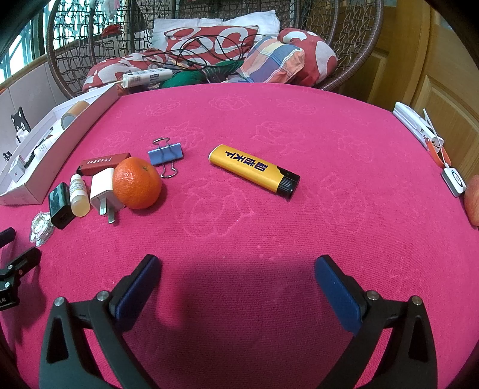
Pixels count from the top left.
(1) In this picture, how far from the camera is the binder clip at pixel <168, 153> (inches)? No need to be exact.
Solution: 6 inches.
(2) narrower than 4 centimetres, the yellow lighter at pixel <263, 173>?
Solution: Yes.
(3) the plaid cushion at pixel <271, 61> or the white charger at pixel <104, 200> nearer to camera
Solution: The white charger.
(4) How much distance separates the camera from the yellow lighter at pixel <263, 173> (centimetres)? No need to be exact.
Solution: 14 centimetres.
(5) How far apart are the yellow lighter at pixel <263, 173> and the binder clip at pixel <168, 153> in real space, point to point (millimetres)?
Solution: 91 millimetres.
